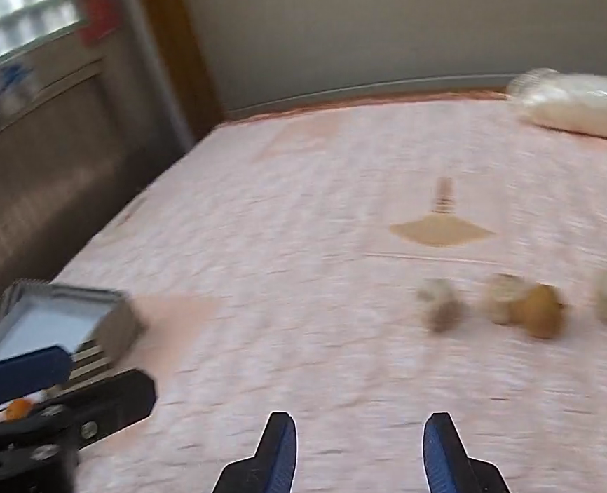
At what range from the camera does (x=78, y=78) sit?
2.011ft

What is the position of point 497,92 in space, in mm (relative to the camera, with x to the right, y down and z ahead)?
(259, -224, 531)

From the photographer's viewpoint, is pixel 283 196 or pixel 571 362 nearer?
pixel 571 362

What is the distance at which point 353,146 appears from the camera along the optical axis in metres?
0.478

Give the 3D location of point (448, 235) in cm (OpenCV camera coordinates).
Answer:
(10.3, -0.9, 29.7)

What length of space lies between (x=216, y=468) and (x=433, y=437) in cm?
13.8

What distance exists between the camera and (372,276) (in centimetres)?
28.4

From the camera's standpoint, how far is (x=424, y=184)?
1.209 feet

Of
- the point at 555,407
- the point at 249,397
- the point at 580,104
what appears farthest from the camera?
the point at 580,104

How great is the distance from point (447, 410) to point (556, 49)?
0.656 m

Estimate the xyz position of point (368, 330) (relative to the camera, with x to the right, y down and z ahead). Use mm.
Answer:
(37, 48, 243)

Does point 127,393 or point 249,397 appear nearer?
point 127,393

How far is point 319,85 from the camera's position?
78.6cm

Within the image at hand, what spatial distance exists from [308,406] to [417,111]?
1.420ft

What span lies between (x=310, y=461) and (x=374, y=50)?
0.698 metres

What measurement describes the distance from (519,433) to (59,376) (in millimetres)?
214

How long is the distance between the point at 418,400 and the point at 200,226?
0.296 metres

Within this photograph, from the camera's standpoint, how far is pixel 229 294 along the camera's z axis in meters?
0.313

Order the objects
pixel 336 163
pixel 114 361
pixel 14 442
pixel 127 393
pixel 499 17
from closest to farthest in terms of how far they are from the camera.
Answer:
1. pixel 14 442
2. pixel 127 393
3. pixel 114 361
4. pixel 336 163
5. pixel 499 17

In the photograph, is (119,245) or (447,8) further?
(447,8)

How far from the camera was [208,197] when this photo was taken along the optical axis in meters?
0.481

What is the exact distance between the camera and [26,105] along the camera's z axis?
532 mm

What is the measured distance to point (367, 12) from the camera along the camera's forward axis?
2.190 ft
